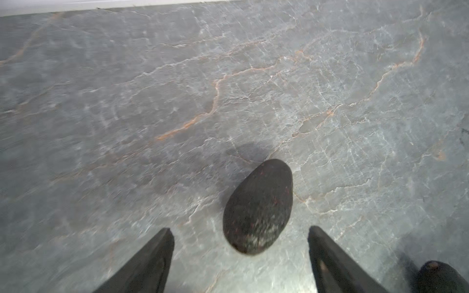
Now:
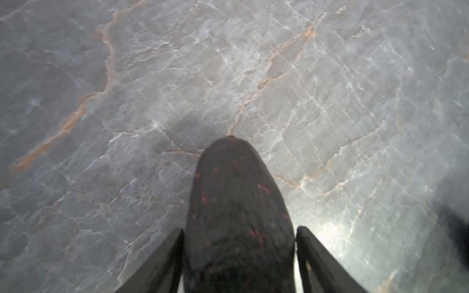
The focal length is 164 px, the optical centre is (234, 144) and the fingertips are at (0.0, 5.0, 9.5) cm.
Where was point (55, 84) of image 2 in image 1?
[187, 103]
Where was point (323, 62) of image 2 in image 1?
[335, 132]
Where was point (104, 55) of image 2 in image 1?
[214, 95]
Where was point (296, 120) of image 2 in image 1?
[311, 161]
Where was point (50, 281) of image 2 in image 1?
[156, 205]
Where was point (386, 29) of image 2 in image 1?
[380, 123]
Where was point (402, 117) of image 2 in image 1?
[382, 182]
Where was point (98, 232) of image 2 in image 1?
[186, 187]
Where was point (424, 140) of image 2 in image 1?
[396, 202]
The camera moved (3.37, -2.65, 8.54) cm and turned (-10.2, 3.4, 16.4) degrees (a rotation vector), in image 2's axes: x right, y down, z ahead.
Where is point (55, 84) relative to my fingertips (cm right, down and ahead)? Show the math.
Match in image 1: (187, 103)
Lens distortion: small
Corrected for the turn = (187, 103) rotated by (10.2, -3.4, -16.4) degrees = (159, 87)
Shift in x = 159 - 55 = 104 px
Pixels from centre = 159 - 234 = -75 px
Depth = (focal length · move right - pixels from centre · move ahead) / shift = (164 · 3.37 - (-75) · 8.54) / 104 = (552.68 - (-640.5)) / 104 = 1193.18 / 104 = 11.5 cm
Right of the camera ≈ -12.6 cm
Down from the camera ≈ -3.9 cm
From the fingertips = (right, down, depth) - fingertips = (-12.6, -3.9, 11.5) - (0.0, 5.0, 9.5) = (-12.6, -8.9, 2.0) cm
Would closing now pinch that exact spot? no
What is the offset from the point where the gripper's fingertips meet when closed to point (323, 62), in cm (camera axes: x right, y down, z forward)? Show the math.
Match in image 1: (335, 132)
Lens distortion: small, but non-square pixels can throw off triangulation
Depth ≈ 14.9 cm
Right of the camera ≈ 8.0 cm
Down from the camera ≈ -7.0 cm
From the fingertips = (right, down, depth) - fingertips = (8.0, -7.0, 14.9) - (0.0, 5.0, 9.5) = (8.0, -12.0, 5.4) cm
Would closing now pinch that exact spot? no
